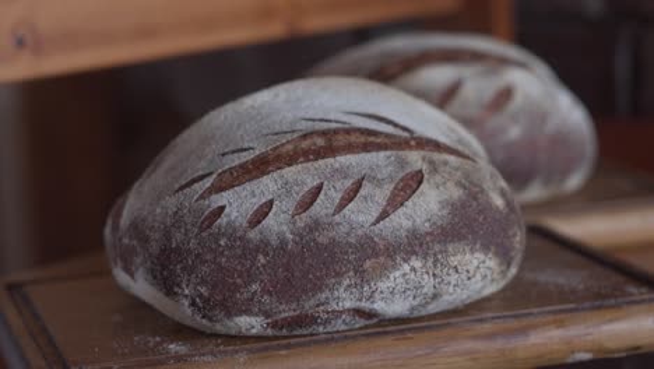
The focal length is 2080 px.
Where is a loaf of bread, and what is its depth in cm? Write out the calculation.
Pixel: (315, 213)
Edge pixels: (105, 229), (512, 200)
Size in the image = √((512 - 105)² + (229 - 200)²) = 408 px
Actual size ≈ 24.0 cm
Depth = focal length × actual size / size in the image = 2080 × 24.0 / 408 = 122.4 cm
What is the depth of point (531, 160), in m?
1.587
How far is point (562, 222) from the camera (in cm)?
154.4
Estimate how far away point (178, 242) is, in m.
1.221
